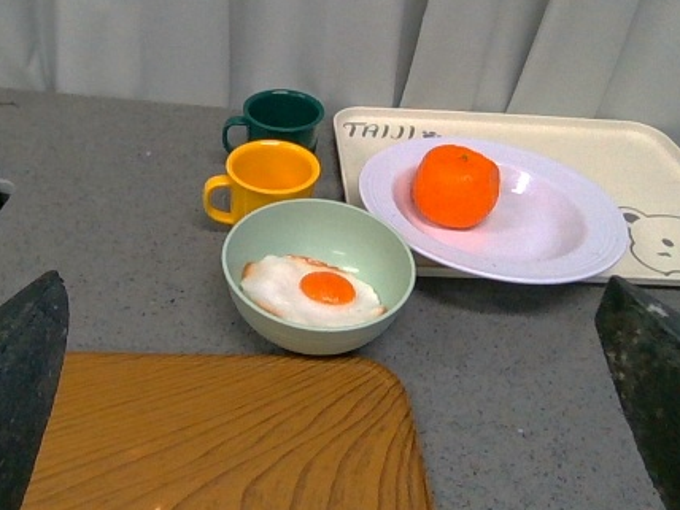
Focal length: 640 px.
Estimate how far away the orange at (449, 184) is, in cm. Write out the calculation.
Physical span: about 7.0 cm
Edges: (417, 174), (495, 200)
Span in pixels = sqrt((495 - 417)^2 + (200 - 174)^2) = 82 px
Distance = focal length * physical span / span in pixels = 640 * 7.0 / 82 = 54.6 cm
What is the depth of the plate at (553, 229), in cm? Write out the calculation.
Physical span: about 22.5 cm
Edges: (359, 177), (626, 243)
Span in pixels = sqrt((626 - 359)^2 + (243 - 177)^2) = 275 px
Distance = focal length * physical span / span in pixels = 640 * 22.5 / 275 = 52.4 cm
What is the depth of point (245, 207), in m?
0.506
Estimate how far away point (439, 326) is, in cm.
47.2
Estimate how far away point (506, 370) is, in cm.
44.0
